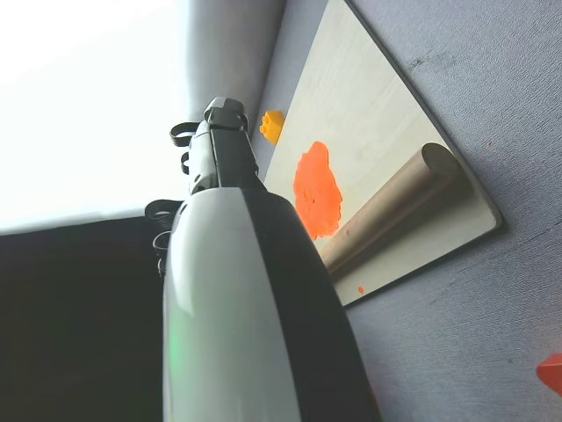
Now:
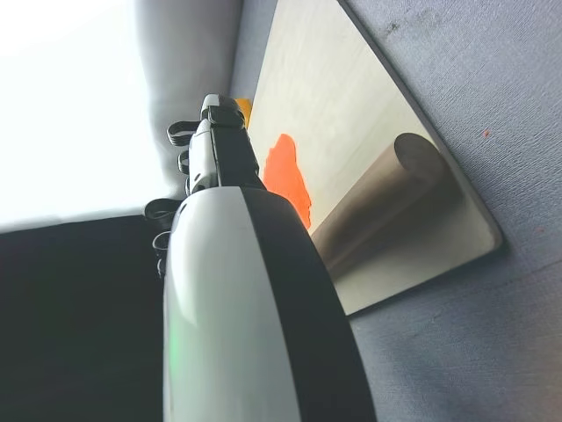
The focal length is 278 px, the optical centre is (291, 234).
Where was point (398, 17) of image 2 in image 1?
[422, 55]
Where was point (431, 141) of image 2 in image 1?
[448, 148]
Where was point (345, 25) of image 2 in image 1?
[378, 57]
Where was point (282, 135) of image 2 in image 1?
[315, 142]
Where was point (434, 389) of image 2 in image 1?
[449, 345]
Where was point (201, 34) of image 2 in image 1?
[240, 53]
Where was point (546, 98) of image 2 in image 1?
[531, 120]
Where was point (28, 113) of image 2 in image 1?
[82, 120]
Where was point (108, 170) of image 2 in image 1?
[144, 172]
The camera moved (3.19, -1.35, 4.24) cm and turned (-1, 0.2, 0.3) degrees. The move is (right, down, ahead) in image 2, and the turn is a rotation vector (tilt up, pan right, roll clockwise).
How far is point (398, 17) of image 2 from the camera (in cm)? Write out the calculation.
Match in image 1: (422, 55)
Lens distortion: too large to triangulate
Depth by eye ≈ 13.2 cm
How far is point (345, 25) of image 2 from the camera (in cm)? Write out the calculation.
Match in image 1: (378, 57)
Lens distortion: too large to triangulate
Depth by eye ≈ 15.6 cm
